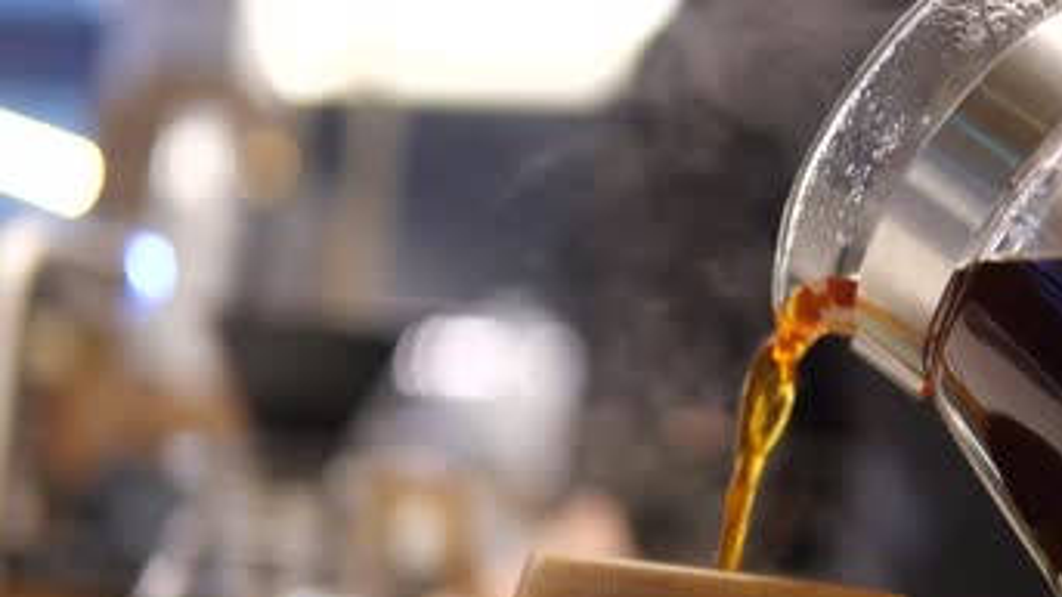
What distance separates point column 1032, row 292 from the camera, in centimetres? Just the number. 63.5
Let me know the depth of the stream of pouring coffee. Report lengths in centimetres. Just the number. 71.2
dist the stream of pouring coffee at pixel column 775, row 400 to the mug rim at pixel column 716, row 579, in centimetres? Just the number. 8.1
Need depth of the mug rim from the camera. Report lengths in centimetres. Just the number. 64.0
dist point column 1032, row 292 to point column 1017, row 202, in centimetres? Just the number. 2.1
Depth reading at point column 552, row 583, in centimetres? Just the number. 65.1
distance from camera to point column 992, row 341, in centimetres? Just the number. 64.4
